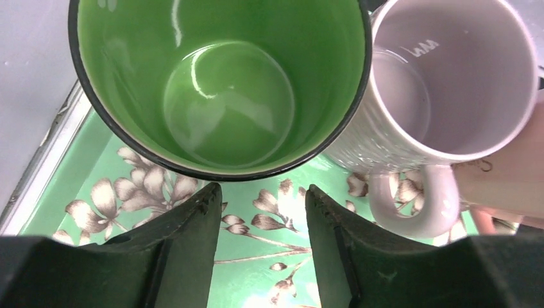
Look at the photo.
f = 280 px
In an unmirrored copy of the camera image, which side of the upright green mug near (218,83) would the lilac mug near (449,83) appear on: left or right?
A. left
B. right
B. right
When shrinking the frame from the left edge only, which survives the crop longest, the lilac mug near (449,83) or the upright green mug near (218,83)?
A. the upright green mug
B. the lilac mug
B. the lilac mug
